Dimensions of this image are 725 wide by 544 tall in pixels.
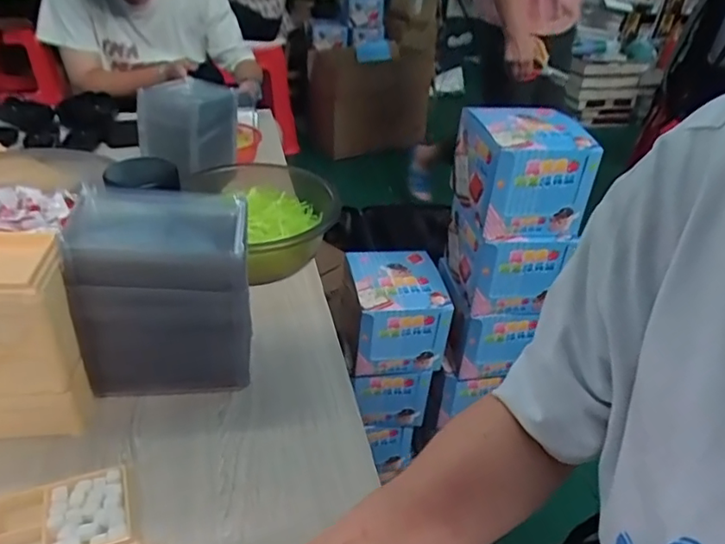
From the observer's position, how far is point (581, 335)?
0.327 metres

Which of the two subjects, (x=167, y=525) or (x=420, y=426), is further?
(x=420, y=426)

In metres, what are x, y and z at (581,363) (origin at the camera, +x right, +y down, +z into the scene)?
(0.128, 0.053, 0.334)

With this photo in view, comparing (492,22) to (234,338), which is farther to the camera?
(492,22)

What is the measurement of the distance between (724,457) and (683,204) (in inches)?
4.31

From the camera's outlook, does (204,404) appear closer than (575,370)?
No

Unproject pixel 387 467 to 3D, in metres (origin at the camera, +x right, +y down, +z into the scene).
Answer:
(0.049, 0.373, 1.090)

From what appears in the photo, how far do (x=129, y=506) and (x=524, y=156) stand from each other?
62.0 cm

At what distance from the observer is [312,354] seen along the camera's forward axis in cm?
61.2

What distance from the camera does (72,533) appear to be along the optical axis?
41.4 centimetres

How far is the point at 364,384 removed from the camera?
97.3 centimetres

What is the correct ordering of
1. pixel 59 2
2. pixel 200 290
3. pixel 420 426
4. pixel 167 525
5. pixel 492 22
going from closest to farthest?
pixel 167 525 → pixel 200 290 → pixel 420 426 → pixel 59 2 → pixel 492 22

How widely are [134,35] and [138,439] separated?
1559mm

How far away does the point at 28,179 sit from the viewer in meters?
0.849

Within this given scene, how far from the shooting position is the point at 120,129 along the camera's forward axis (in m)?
1.235

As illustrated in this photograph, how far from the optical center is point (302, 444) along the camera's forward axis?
1.697ft

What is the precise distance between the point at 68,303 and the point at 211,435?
0.536 feet

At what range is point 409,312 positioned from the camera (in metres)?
0.889

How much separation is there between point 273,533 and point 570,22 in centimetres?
215.3

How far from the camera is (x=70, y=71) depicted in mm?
1899

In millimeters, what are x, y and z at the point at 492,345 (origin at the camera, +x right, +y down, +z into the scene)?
(209, 119, 921)

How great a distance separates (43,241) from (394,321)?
0.534 metres

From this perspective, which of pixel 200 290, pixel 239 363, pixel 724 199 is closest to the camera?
pixel 724 199
